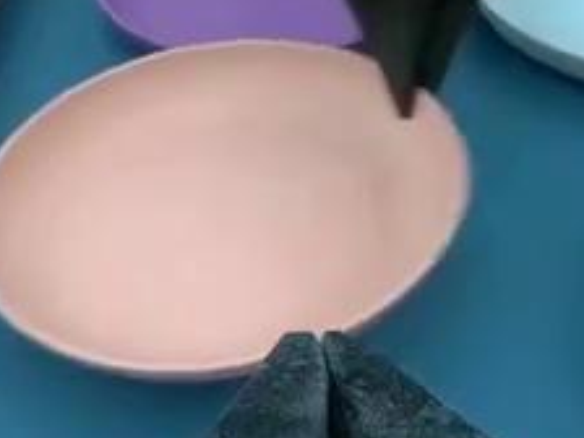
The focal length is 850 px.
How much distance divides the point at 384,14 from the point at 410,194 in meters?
0.075

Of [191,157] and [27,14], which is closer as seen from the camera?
[191,157]

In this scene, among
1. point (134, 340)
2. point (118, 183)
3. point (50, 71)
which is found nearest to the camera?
point (134, 340)

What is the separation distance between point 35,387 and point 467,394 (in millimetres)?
165

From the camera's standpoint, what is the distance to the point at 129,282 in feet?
1.147

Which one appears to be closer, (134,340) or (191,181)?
(134,340)

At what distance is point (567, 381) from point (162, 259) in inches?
6.65

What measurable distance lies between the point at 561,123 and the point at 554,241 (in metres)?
0.084

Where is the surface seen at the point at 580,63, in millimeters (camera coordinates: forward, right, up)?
(433, 143, 77)

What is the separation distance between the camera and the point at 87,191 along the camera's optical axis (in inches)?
14.89

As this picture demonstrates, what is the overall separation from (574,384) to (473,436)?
263mm

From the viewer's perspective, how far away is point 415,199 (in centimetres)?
35.5

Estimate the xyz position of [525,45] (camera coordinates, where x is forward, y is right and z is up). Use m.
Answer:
(0.452, 0.121, 0.091)

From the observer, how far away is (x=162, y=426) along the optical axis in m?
0.308

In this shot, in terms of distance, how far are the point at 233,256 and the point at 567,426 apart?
147mm

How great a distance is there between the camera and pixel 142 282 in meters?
0.350

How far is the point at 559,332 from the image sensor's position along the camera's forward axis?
13.34 inches

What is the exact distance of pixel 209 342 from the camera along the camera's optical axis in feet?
1.074

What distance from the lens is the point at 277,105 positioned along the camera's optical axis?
0.411m

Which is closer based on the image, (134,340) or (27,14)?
(134,340)

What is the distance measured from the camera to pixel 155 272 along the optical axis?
0.354 metres

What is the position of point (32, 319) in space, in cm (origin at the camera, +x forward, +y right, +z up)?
(31.0, -9.7, -3.8)

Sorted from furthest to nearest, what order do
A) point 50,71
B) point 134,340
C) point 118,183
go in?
1. point 50,71
2. point 118,183
3. point 134,340
